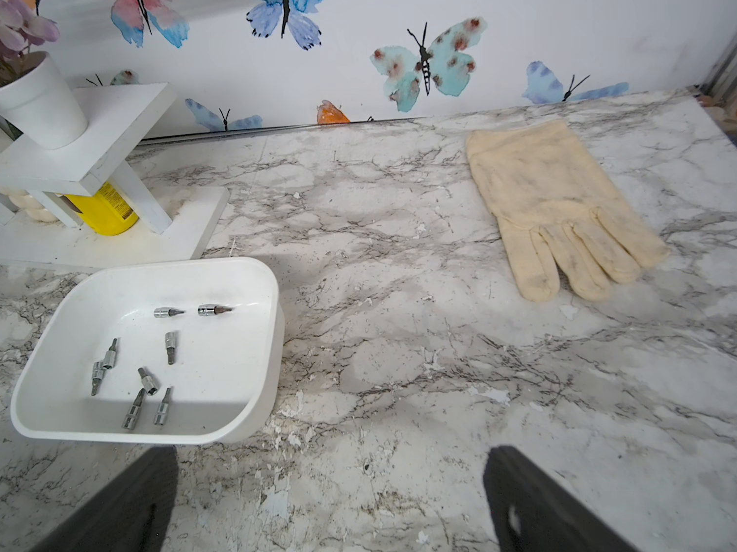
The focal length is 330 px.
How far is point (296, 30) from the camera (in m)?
0.471
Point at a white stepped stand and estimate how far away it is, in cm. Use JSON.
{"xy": [177, 212], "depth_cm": 47.0}
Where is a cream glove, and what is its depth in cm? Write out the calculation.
Pixel: (553, 200)
Opposite edges: (503, 241), (603, 171)
Span in the image = sqrt((603 - 503)**2 + (241 - 171)**2) = 122 px
Real span ~ 13.7 cm
Depth = focal length * real span / span in the image = 330 * 13.7 / 122 = 37.1 cm
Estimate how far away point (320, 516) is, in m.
0.261
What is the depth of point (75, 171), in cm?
29.5
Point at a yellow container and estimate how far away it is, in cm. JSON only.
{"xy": [105, 212], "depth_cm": 42.4}
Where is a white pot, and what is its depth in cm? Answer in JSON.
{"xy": [33, 102], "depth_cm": 28.6}
